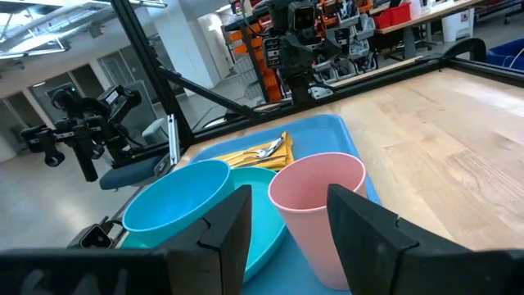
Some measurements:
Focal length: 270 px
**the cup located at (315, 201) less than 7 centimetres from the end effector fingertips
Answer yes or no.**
No.

